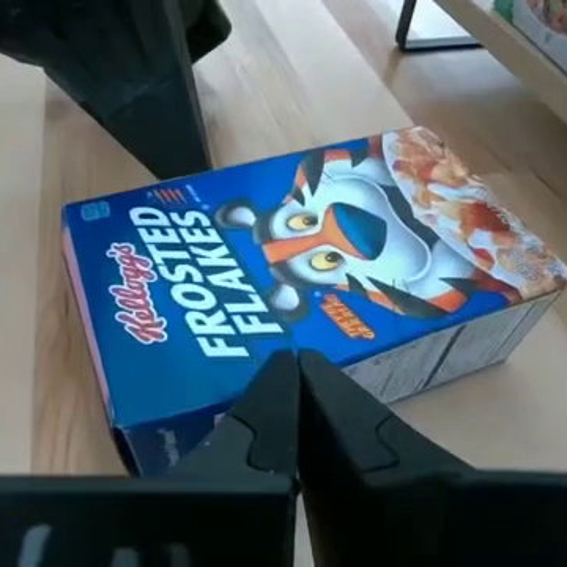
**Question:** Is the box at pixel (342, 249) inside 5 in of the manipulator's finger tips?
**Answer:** Yes.

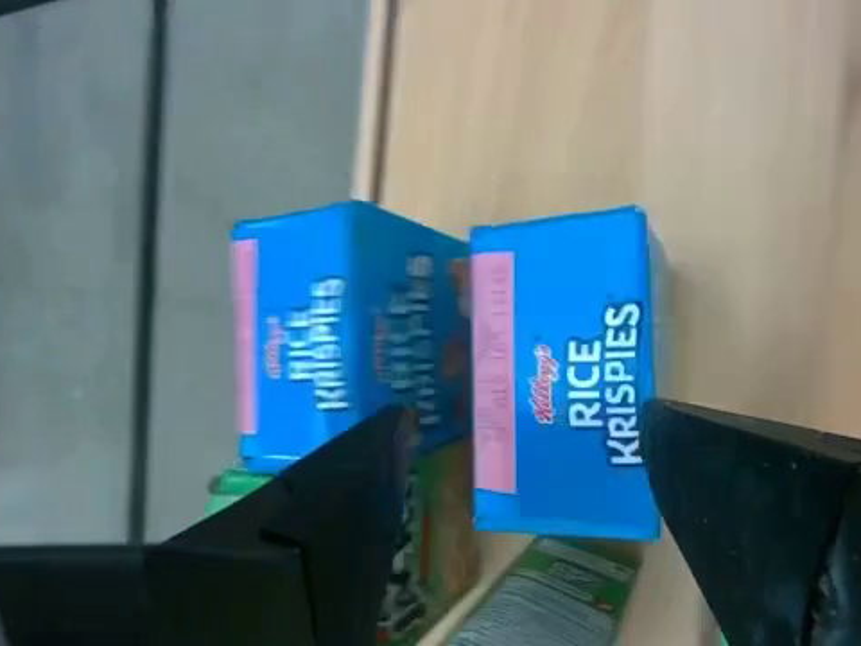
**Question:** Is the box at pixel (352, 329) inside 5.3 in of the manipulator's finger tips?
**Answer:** Yes.

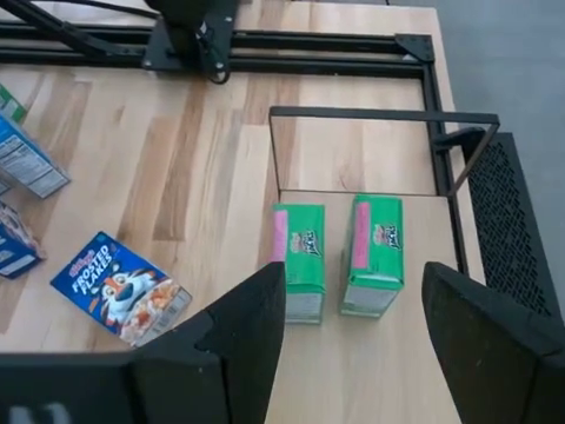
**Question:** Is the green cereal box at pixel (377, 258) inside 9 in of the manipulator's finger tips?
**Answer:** Yes.

